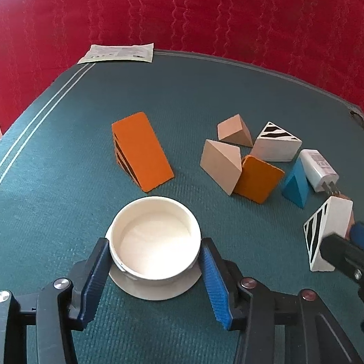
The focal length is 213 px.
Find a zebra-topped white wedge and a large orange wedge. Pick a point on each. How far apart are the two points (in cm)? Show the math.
Zebra-topped white wedge: pixel (275, 143), depth ≈ 17.4 cm
Large orange wedge: pixel (141, 155), depth ≈ 16.0 cm
Gap in the image plane ≈ 12.4 cm
Depth gap = 17.4 - 16.0 = 1.4 cm
Total distance = √(gap in the image plane² + depth gap²) = √(12.4² + 1.4²) = 12.5 cm
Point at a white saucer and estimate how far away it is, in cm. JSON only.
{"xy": [156, 289], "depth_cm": 11.0}
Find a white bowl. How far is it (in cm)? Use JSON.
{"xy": [156, 238], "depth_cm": 12.1}
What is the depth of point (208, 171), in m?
0.176
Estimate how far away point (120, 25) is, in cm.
38.4
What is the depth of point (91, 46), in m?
0.422
